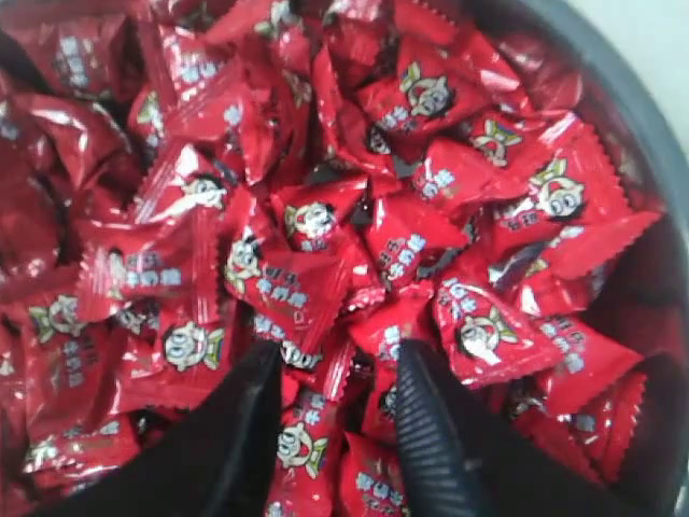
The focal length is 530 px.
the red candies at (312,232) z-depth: 0.145 m
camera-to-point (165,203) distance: 0.148 m
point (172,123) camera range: 0.148 m
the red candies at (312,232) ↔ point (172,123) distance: 0.049 m
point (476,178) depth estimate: 0.147 m
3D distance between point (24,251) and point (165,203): 0.038 m
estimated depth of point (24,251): 0.142 m
